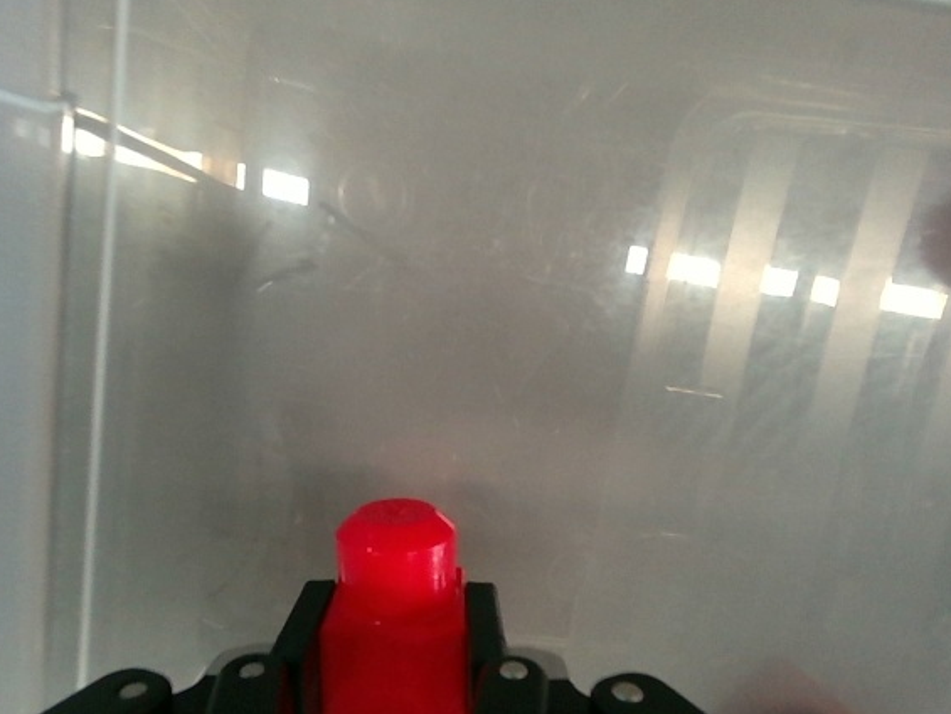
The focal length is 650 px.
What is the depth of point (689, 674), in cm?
18.1
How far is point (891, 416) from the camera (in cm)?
16.4
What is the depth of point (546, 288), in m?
0.161
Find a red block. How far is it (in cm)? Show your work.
Position in the image: (394, 662)
Edge pixels: (322, 644), (465, 644)
Apparent size = 465 - 322 = 143 px
Real size: about 3.0 cm
Depth = focal length * real size / apparent size = 650 * 3.0 / 143 = 13.6 cm
